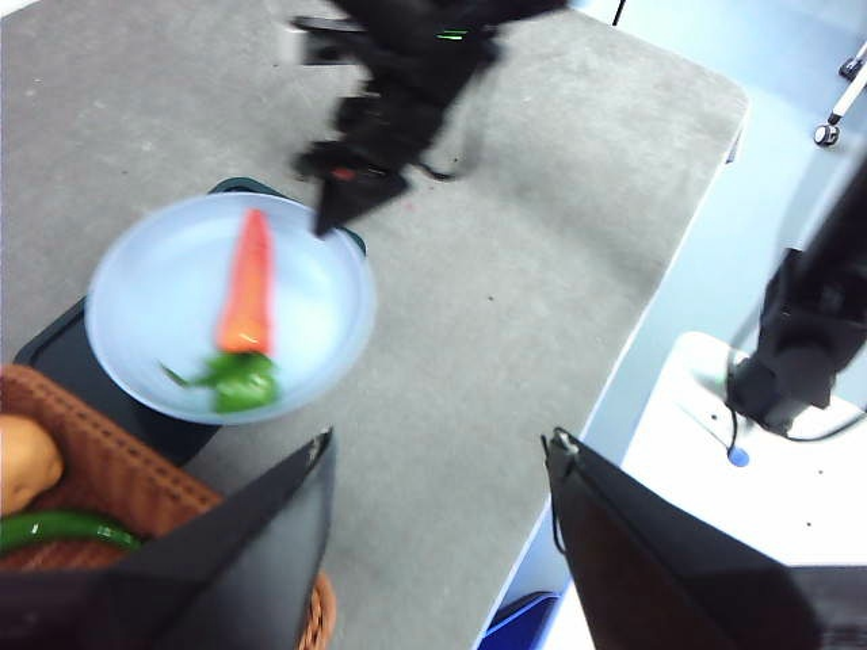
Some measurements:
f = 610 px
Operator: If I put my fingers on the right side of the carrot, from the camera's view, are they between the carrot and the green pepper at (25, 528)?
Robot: no
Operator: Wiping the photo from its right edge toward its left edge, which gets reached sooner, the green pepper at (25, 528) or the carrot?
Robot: the carrot
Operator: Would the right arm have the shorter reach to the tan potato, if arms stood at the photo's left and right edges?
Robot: no
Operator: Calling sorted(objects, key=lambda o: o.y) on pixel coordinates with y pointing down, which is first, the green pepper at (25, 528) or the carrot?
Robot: the carrot
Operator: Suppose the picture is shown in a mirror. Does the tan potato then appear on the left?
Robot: no
